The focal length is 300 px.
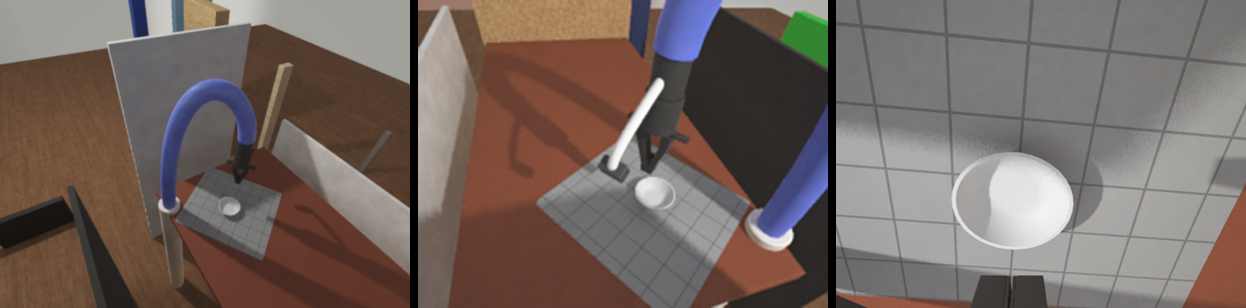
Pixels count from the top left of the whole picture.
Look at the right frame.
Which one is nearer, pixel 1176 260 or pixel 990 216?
pixel 990 216

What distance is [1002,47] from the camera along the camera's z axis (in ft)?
0.650

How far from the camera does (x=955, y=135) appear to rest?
228 mm

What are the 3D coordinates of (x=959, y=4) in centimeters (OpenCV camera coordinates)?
(-5.0, -9.2, 18.6)

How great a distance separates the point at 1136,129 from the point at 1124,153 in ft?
0.069

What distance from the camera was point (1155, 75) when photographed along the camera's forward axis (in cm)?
20.8

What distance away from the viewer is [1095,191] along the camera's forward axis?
254 mm

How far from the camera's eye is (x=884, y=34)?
0.193 meters

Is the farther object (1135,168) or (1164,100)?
(1135,168)

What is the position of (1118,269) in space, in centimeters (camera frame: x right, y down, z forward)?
(7.6, 11.5, 30.0)

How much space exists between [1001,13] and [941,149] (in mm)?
110

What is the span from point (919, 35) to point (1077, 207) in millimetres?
178

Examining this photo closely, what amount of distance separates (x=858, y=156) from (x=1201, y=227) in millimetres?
297

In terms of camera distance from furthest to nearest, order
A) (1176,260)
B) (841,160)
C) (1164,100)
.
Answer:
(1176,260) > (841,160) > (1164,100)

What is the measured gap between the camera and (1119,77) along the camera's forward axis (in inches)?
8.22

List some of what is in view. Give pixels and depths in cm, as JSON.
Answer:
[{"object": "bowl", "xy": [1013, 200], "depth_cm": 25.3}]

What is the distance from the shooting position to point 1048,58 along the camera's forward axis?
0.663 feet

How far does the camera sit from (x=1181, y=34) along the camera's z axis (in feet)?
0.642
